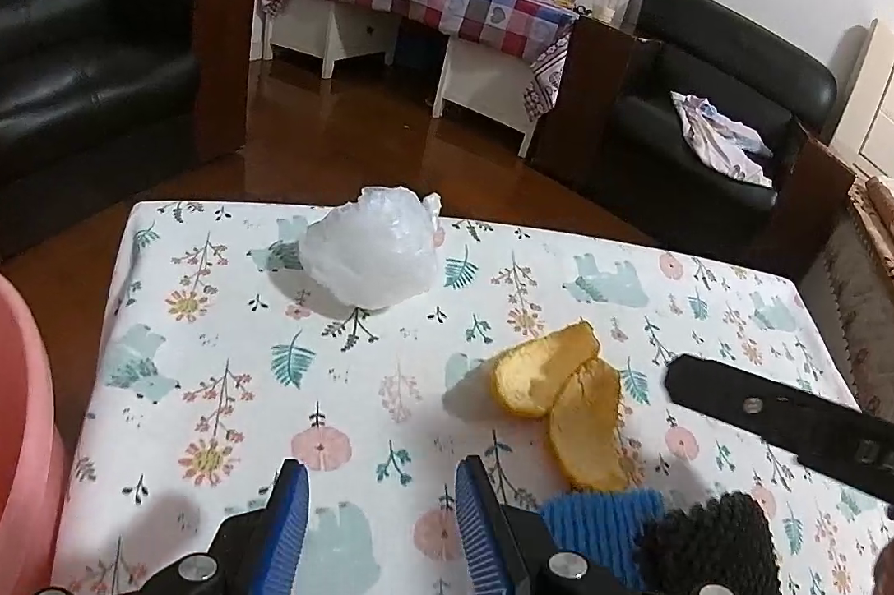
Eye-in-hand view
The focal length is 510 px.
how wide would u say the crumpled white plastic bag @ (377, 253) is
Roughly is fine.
approx. 6 centimetres
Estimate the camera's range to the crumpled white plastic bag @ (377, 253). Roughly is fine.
approx. 22 centimetres
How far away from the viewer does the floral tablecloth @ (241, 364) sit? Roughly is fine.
approx. 21 centimetres
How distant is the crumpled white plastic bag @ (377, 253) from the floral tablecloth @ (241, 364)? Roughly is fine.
approx. 8 centimetres
